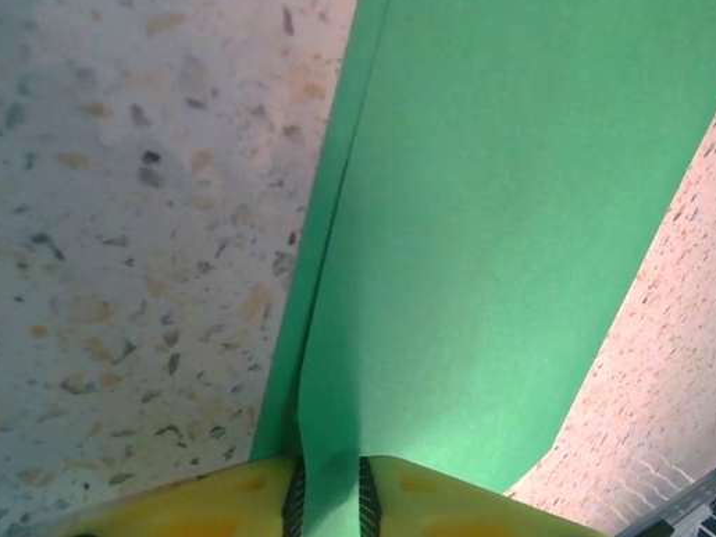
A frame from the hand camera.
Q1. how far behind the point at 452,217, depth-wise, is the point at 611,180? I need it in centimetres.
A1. 2.5cm

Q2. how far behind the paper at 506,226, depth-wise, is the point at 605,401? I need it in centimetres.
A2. 8.6cm

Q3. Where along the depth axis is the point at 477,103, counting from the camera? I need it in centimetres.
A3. 7.6cm

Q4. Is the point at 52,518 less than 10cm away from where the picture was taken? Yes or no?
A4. yes

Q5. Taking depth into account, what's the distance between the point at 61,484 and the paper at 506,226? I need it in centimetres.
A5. 7.7cm

